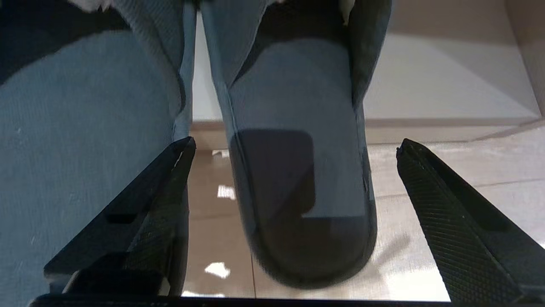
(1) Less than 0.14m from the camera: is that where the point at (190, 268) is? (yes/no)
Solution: No
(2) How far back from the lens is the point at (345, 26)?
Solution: 0.196m
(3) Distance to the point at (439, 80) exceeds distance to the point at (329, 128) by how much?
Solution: 0.062m
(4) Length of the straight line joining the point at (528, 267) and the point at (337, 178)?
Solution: 0.101m
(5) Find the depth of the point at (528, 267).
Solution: 0.063m
